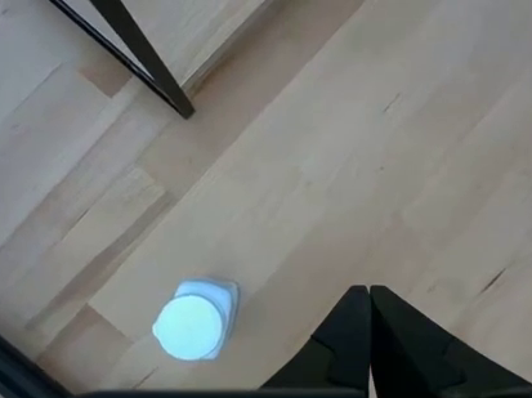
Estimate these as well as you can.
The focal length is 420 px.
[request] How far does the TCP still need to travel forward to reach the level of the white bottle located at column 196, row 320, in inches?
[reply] About 4.8 inches, forward only.
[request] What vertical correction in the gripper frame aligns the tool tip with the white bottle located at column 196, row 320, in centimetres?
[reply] Move the gripper 7.8 centimetres down.
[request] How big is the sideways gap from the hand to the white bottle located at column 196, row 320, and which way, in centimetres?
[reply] Should be 8.9 centimetres to the left.
